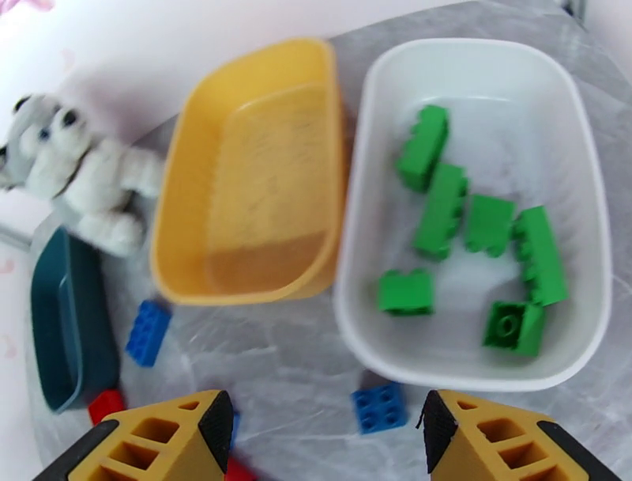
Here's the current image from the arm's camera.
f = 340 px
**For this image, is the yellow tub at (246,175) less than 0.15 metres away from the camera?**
No

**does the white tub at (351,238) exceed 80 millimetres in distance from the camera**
Yes

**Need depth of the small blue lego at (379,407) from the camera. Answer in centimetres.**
19.8 centimetres

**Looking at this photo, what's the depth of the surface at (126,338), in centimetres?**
32.3 centimetres

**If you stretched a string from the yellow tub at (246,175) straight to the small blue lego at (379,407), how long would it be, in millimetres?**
240 millimetres

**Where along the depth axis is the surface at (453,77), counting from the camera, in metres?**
0.242 metres

